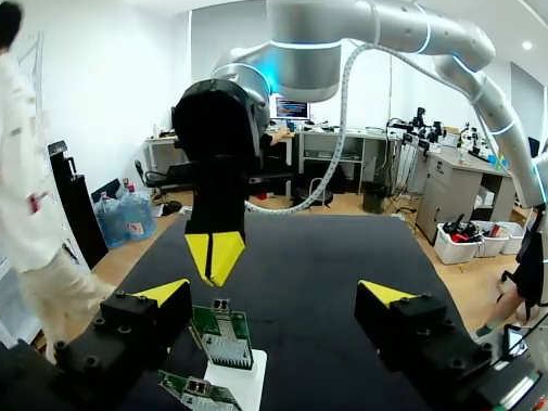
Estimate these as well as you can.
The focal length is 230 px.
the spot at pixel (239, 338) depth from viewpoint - 20.9 cm
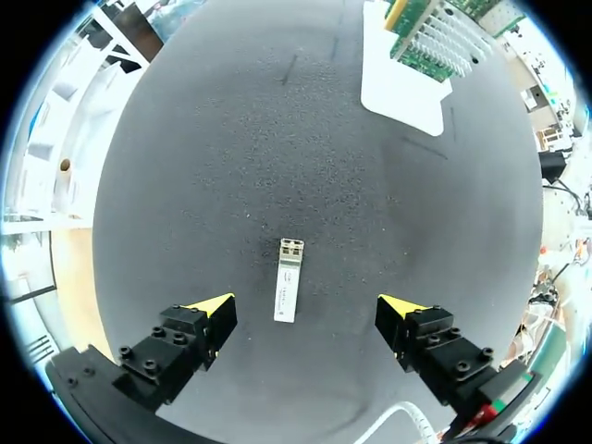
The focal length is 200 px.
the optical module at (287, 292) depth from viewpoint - 12.4 cm
